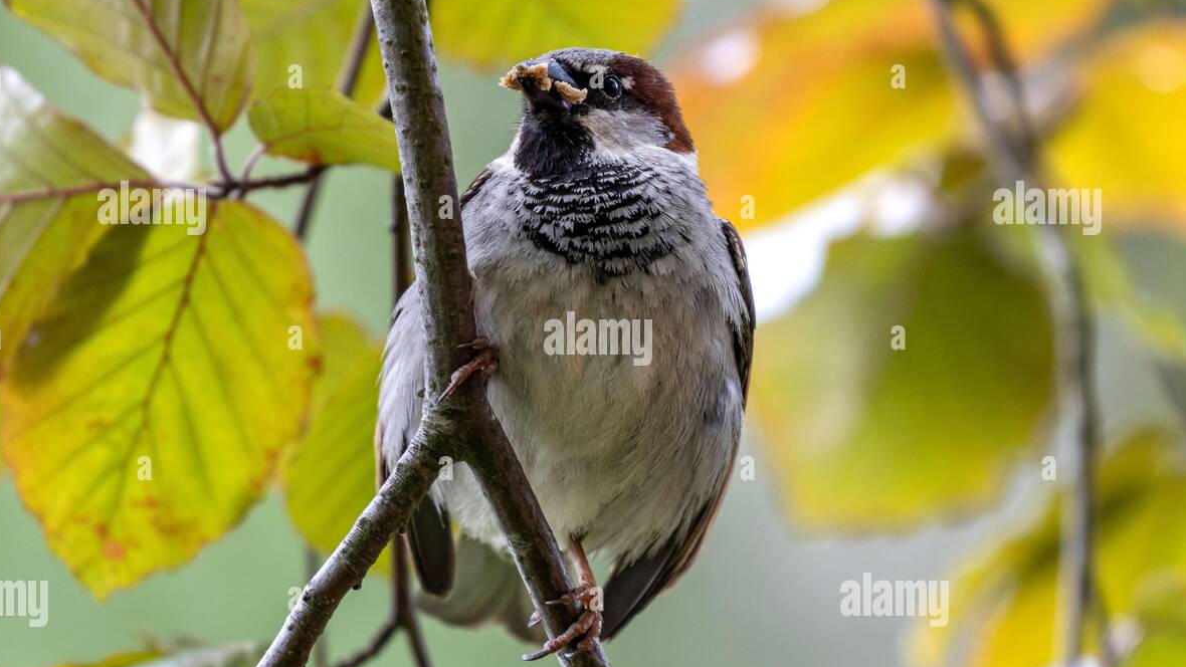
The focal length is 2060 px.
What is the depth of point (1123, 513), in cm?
52.7
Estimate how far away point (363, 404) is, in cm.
39.8
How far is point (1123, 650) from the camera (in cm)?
46.8
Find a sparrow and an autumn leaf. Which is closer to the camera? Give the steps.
Sparrow: pixel (585, 388), depth ≈ 41.8 cm
Autumn leaf: pixel (161, 391), depth ≈ 37.9 cm
Comparison: 37.9 < 41.8
Closer: autumn leaf
